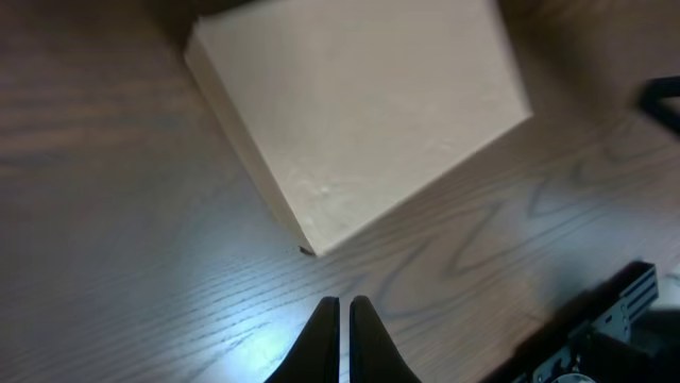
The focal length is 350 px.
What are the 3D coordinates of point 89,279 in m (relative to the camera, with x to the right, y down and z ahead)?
(-0.179, 0.062, 0.242)

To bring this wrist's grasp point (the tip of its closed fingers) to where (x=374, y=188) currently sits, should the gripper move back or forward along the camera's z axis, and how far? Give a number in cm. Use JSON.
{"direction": "forward", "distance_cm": 11.5}

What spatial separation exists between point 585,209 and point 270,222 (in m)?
0.44

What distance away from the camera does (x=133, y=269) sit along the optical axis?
253mm

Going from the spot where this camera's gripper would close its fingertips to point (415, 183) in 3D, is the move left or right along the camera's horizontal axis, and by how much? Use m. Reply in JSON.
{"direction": "right", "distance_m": 0.048}

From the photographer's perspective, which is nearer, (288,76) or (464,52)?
(288,76)

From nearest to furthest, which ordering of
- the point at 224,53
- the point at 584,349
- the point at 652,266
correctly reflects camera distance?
the point at 224,53 → the point at 584,349 → the point at 652,266

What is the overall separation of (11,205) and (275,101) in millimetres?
192

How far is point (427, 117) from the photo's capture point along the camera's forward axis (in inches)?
8.85

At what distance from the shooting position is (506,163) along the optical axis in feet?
1.33

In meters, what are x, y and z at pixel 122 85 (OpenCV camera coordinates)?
(-0.156, -0.075, 0.242)

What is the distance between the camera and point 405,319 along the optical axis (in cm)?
36.0

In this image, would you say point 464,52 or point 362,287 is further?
point 362,287

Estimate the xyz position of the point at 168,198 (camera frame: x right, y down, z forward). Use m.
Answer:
(-0.132, 0.005, 0.259)

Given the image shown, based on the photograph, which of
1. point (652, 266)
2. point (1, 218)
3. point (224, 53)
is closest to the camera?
point (224, 53)

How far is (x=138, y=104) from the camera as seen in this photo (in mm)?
247

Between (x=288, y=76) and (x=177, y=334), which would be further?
(x=177, y=334)

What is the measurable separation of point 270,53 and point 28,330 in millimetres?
245

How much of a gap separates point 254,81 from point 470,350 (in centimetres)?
38.4

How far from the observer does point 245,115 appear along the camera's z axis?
7.01 inches

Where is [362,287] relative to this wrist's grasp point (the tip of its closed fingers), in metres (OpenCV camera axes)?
(0.021, 0.059, 0.241)

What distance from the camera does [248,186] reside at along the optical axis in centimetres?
28.4

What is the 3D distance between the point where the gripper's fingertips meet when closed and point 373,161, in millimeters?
127

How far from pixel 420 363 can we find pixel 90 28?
0.42 metres

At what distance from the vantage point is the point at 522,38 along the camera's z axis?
1.318ft

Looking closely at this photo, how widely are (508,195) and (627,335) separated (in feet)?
0.97

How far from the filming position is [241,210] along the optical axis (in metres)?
0.28
